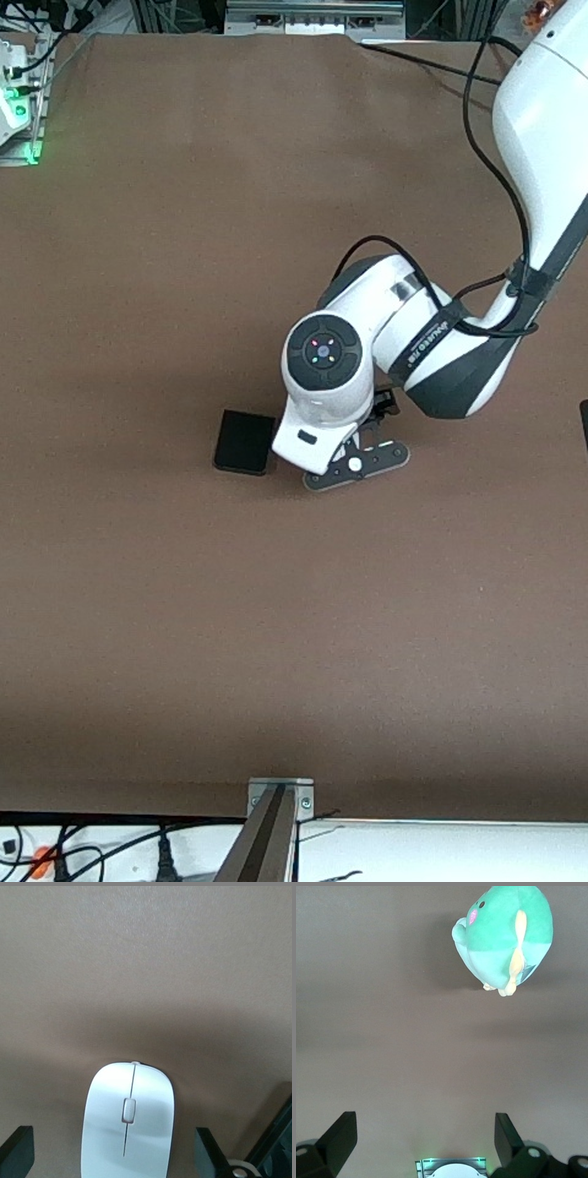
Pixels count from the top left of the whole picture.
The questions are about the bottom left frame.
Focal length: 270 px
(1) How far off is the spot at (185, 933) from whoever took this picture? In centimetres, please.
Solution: The camera is 16.4 centimetres from the spot at (185, 933).
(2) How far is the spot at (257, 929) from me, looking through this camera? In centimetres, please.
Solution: The camera is 16.1 centimetres from the spot at (257, 929).
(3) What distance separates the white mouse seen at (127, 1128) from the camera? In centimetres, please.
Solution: Estimated at 17.9 centimetres.
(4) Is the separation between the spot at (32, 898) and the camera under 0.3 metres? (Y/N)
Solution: Y
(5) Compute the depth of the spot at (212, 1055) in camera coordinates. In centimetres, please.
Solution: 18.0 centimetres from the camera.
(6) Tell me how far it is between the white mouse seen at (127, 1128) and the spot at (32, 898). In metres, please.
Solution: Roughly 0.159 metres in a straight line.
